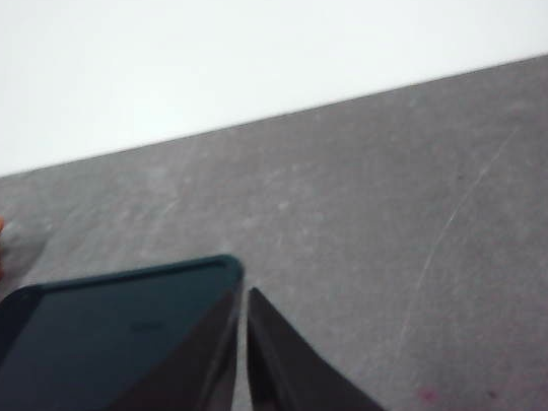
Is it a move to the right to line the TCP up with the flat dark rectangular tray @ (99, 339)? No
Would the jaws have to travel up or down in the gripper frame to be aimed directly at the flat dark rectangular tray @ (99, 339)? Down
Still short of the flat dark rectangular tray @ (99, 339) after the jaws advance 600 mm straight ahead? No
